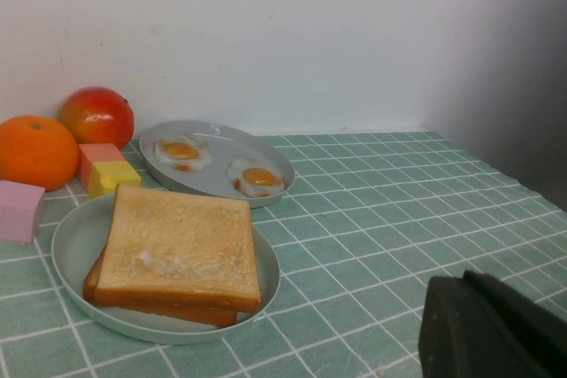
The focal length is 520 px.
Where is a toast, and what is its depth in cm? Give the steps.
Pixel: (180, 253)
Opposite edges: (105, 244), (254, 256)
Size in the image = sqrt((254 - 105)**2 + (256 - 244)**2) = 149 px
True size ~ 11.7 cm
Distance from the camera = focal length * true size / size in the image = 520 * 11.7 / 149 = 40.8 cm
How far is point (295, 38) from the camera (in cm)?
68.2
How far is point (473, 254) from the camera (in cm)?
65.5
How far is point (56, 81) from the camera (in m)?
0.55
